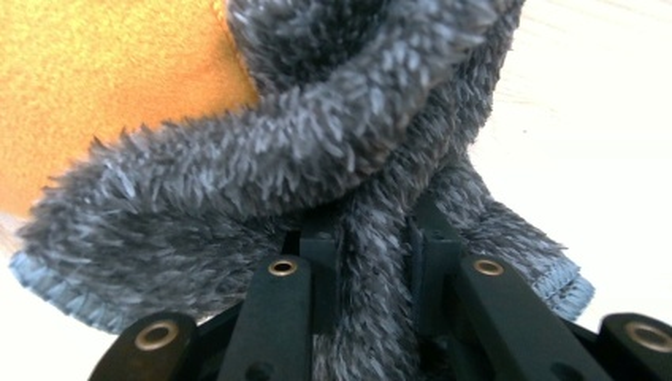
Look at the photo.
The spot at pixel x=206, y=283 sits 9 centimeters from the camera.
The additional distance from the camera to the spot at pixel x=549, y=92, beyond the spot at pixel x=81, y=289, is 5 centimeters.
As for the spot at pixel x=332, y=210 and the spot at pixel x=615, y=289, the farther away is the spot at pixel x=615, y=289.
In camera coordinates, the spot at pixel x=357, y=30 has a depth of 8 centimeters.
The spot at pixel x=254, y=142 has a depth from the camera of 8 centimeters.
